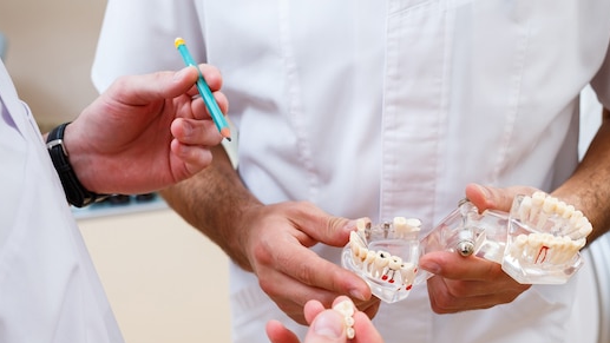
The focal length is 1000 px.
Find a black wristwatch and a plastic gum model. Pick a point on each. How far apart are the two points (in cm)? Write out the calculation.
Black wristwatch: at (67, 171), depth ≈ 78.8 cm
Plastic gum model: at (477, 236), depth ≈ 72.6 cm
Gap across the image ≈ 32.1 cm
Depth gap = 78.8 - 72.6 = 6.2 cm
Straight-line distance = sqrt(gap across the image^2 + depth gap^2) = sqrt(32.1^2 + 6.2^2) = 32.7 cm
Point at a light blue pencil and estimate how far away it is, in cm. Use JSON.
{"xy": [204, 91], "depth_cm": 72.1}
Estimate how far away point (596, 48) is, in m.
0.80
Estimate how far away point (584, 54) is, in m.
0.80
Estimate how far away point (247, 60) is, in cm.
79.7
